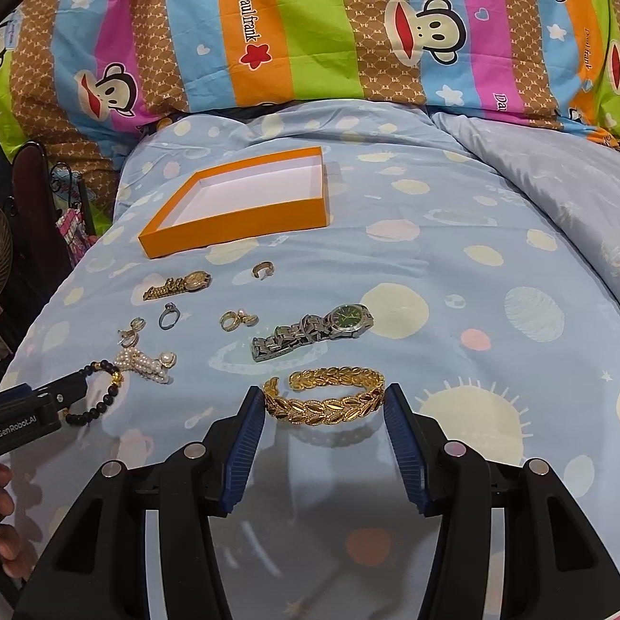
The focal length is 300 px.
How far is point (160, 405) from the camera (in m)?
0.161
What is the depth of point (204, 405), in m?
0.158
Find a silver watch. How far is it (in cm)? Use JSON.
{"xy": [314, 328], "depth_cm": 17.8}
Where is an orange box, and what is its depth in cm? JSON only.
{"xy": [238, 223], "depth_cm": 26.6}
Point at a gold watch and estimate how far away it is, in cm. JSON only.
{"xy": [178, 284], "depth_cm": 24.1}
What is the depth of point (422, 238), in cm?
24.0
